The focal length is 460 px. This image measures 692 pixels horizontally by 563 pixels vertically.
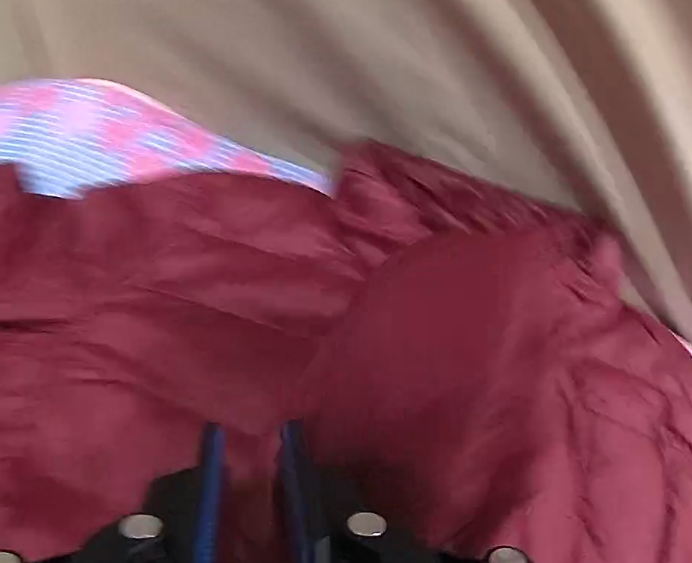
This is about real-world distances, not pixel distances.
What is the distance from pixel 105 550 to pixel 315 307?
0.677 feet

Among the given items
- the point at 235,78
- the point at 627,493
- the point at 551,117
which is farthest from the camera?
the point at 235,78

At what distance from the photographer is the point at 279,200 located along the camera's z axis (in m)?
0.311

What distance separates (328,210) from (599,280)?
7.43 inches

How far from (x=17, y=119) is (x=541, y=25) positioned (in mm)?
404

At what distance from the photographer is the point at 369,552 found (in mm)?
69

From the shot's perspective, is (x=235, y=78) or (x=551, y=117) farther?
(x=235, y=78)

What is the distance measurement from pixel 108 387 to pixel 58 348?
45mm

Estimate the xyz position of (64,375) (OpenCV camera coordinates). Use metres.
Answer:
(-0.157, 0.052, 0.219)

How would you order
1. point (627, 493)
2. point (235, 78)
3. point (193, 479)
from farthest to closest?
point (235, 78), point (627, 493), point (193, 479)

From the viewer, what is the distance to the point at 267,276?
27.3 centimetres

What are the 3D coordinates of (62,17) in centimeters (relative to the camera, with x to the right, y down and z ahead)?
(-24.3, -25.4, 31.0)

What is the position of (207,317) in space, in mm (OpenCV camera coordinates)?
(-78, 20, 250)

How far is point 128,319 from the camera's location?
244mm

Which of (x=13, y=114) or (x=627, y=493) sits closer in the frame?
(x=627, y=493)

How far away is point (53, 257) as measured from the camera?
25.8 centimetres

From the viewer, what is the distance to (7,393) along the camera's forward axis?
0.205 m

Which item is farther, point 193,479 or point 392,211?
point 392,211

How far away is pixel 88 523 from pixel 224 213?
21.4 cm

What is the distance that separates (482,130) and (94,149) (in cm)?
28.9

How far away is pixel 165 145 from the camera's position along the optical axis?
0.333m

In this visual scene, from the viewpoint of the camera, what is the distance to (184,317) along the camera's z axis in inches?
9.79

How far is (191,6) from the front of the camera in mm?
279
